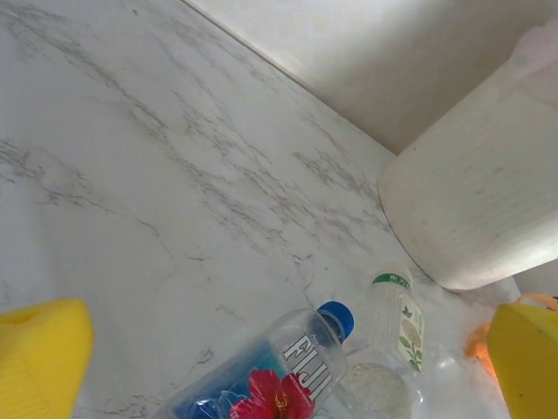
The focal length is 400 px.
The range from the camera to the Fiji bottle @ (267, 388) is 21.3cm.
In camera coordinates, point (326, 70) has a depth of 58.2cm.
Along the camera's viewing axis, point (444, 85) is 60.3cm out.
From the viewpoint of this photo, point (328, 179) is 48.9cm away.
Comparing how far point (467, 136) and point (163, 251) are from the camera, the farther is point (467, 136).
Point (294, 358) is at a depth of 23.6cm.
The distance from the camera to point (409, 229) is 51.0cm.
